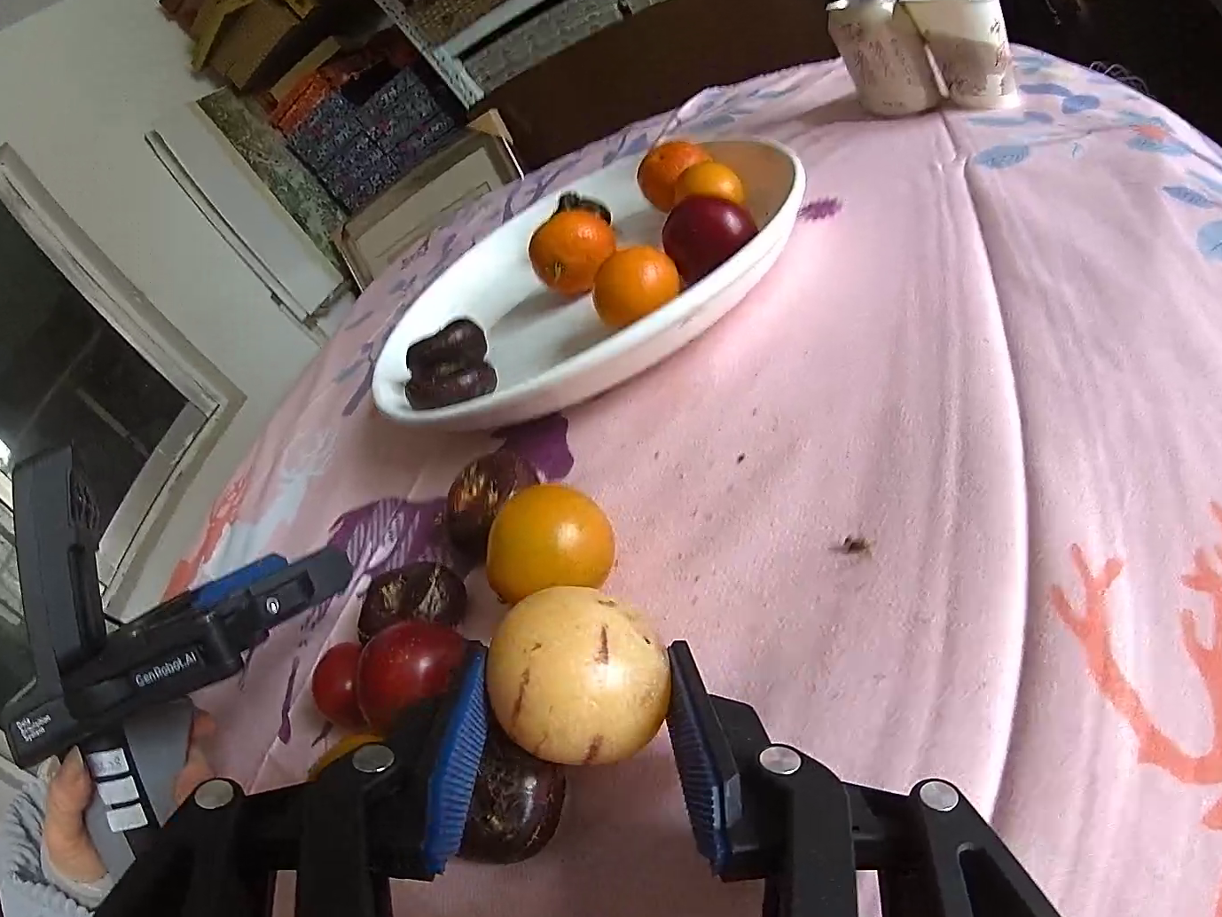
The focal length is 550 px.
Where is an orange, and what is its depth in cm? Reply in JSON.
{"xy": [553, 536], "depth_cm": 14.6}
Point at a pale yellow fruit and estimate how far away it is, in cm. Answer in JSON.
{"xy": [577, 668], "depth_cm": 9.9}
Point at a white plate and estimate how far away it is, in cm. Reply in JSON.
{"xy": [553, 336], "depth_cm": 26.2}
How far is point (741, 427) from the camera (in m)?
0.170
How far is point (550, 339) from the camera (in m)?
0.263
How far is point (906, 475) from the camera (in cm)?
12.6
